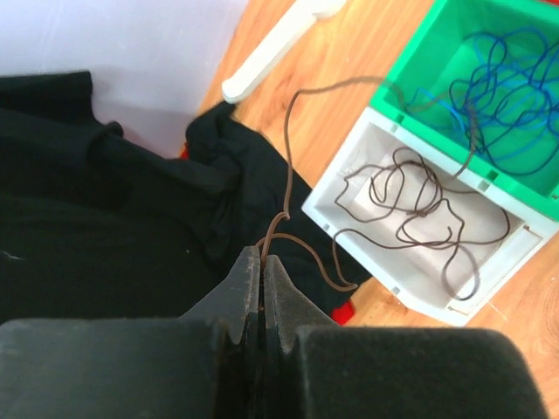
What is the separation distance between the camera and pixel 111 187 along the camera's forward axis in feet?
1.450

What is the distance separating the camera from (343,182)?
15.27 inches

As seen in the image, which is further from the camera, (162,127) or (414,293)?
(162,127)

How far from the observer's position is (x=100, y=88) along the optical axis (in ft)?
1.588

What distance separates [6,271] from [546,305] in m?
0.451

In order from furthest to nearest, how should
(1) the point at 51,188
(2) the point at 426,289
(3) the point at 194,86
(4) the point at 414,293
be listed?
1. (3) the point at 194,86
2. (1) the point at 51,188
3. (2) the point at 426,289
4. (4) the point at 414,293

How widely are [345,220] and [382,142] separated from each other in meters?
0.087

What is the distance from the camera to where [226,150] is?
1.763 feet

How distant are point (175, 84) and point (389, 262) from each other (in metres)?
0.402

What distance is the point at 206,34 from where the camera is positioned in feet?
1.774

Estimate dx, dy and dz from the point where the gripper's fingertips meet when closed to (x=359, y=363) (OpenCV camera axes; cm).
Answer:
(1.4, -0.7, -11.6)

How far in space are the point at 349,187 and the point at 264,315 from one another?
0.325 meters

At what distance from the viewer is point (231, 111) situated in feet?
1.821

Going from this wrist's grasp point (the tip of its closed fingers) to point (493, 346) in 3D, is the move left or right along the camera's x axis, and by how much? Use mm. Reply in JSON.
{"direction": "right", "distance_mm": 26}

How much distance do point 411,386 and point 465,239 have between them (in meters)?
0.379

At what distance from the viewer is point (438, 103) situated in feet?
1.263

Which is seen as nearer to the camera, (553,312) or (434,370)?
(434,370)

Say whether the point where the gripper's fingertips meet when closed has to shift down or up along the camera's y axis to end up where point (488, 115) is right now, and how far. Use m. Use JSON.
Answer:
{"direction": "up", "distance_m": 0.107}

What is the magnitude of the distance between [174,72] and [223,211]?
8.49 inches

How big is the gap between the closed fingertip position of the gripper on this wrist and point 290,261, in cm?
30.8

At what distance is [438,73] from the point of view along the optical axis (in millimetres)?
379

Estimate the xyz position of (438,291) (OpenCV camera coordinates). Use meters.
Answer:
(0.151, 0.079, 0.365)

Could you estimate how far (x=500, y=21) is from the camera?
32.2 centimetres

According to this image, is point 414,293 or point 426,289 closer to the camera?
point 414,293

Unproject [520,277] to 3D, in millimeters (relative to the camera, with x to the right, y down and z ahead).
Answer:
(217, 61, 346)

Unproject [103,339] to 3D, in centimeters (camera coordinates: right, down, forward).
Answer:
(-1.6, 1.2, 3.3)

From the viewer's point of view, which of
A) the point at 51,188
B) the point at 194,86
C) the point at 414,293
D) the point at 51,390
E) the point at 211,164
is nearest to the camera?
the point at 51,390
